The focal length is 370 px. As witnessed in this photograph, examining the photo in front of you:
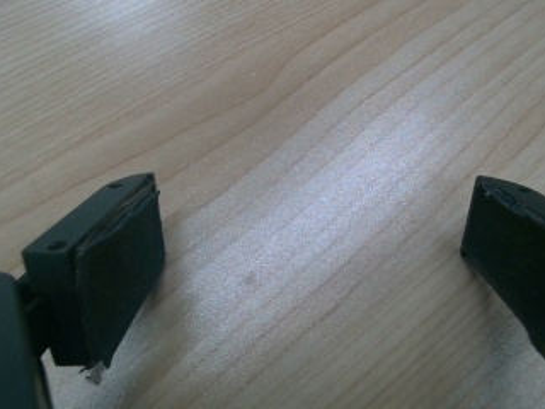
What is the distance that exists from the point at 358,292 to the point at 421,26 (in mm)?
106

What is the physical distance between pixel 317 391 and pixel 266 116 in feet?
0.270

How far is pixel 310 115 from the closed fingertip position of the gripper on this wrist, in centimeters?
3.4

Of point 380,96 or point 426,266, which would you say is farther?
point 380,96

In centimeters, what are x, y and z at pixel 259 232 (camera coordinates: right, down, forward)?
(-0.3, 0.8, 10.6)

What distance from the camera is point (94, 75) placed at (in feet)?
0.427

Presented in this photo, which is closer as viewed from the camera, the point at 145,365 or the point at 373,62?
the point at 145,365

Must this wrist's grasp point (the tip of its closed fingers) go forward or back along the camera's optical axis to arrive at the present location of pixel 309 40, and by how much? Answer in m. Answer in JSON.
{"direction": "forward", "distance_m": 0.025}

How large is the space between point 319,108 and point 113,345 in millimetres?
91

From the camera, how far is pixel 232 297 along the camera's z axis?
0.099 metres

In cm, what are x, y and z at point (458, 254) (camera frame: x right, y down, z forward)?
(5.3, 1.4, 10.2)

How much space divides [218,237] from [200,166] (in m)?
0.024

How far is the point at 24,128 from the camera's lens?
0.121 meters

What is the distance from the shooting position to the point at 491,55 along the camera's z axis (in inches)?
5.22

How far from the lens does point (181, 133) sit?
120 millimetres

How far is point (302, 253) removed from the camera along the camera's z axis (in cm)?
10.3

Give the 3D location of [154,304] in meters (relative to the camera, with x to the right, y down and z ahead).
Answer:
(-0.031, 0.026, 0.098)

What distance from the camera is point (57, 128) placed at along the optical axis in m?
0.121

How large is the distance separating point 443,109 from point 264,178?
66mm

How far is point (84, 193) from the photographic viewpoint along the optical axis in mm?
112

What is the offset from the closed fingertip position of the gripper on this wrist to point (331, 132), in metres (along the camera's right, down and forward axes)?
(0.004, -0.026, 0.008)

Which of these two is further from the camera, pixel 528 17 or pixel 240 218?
pixel 528 17

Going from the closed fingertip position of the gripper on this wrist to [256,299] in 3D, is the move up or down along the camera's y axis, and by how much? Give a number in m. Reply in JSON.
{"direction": "down", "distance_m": 0.023}

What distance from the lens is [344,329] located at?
0.095 metres

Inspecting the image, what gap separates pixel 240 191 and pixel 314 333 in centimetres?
4.5
